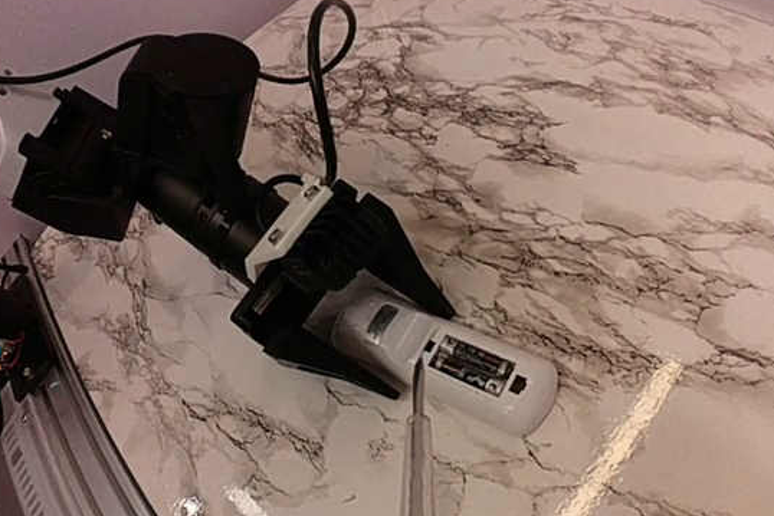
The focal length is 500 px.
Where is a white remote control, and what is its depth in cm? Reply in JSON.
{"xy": [491, 380], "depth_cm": 26.2}
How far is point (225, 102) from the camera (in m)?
0.213
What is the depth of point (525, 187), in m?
0.347
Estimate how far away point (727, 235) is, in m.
0.281
